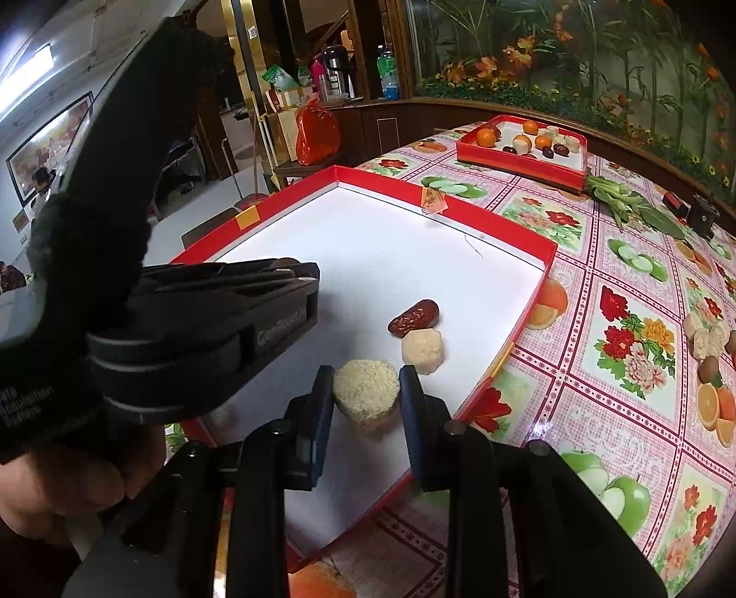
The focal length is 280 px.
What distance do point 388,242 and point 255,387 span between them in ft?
0.519

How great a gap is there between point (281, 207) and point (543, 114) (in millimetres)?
1227

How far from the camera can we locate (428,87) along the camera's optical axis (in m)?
1.087

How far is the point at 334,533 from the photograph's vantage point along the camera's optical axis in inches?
3.92

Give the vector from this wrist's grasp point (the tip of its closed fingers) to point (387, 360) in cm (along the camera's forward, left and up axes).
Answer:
(3.2, -1.2, 0.3)

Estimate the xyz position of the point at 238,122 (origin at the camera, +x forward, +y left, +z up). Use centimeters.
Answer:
(352.4, 200.7, 288.6)

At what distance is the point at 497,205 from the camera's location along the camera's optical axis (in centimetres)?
27.8

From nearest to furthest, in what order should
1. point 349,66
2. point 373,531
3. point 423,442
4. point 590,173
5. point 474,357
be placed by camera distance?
point 423,442
point 373,531
point 474,357
point 590,173
point 349,66

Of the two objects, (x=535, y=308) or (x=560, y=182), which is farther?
(x=560, y=182)

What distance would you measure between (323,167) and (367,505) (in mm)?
1401

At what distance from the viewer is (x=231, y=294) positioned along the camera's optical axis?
74 millimetres

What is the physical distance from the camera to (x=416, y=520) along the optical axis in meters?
0.103

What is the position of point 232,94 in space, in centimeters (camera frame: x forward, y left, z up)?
(342.3, 224.3, 354.1)

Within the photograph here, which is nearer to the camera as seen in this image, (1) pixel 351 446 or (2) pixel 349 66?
(1) pixel 351 446

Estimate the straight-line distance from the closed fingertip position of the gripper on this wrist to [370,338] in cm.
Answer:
4.8

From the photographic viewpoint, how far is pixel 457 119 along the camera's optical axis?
1075mm

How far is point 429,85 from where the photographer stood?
3.531 feet

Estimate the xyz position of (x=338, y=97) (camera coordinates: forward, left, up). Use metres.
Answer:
(1.298, 0.150, 1.173)

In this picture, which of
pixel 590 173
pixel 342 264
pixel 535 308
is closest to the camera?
pixel 535 308

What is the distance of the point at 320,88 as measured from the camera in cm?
139.5

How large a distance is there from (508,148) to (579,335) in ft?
1.143

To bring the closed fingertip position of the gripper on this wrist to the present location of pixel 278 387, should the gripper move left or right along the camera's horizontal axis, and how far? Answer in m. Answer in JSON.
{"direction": "left", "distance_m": 0.052}

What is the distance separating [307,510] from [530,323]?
17.7cm

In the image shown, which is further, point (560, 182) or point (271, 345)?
point (560, 182)

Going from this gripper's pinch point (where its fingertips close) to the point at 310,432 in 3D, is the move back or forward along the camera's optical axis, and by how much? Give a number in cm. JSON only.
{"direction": "back", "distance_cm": 5.4}

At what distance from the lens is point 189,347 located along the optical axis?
0.154ft

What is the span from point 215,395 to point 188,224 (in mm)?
2923
